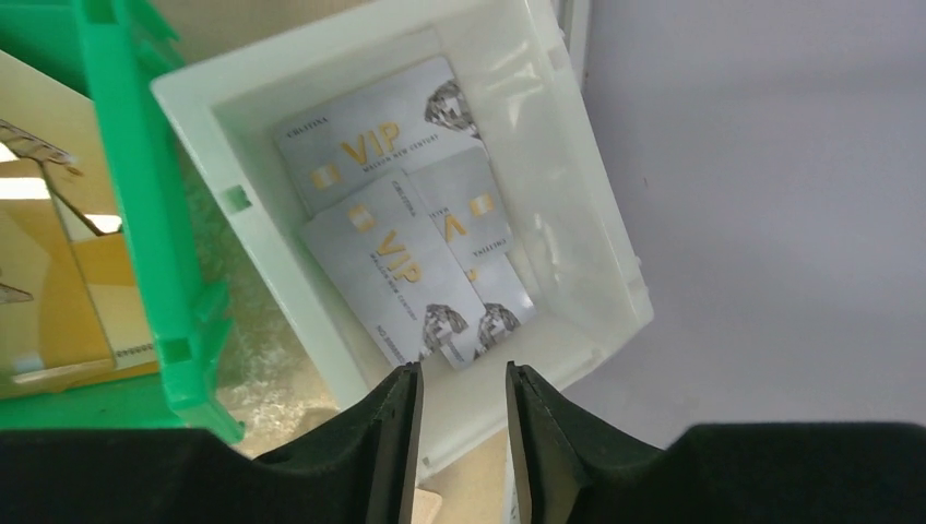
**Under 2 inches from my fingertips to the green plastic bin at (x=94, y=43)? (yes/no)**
no

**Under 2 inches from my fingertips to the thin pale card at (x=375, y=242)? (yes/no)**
no

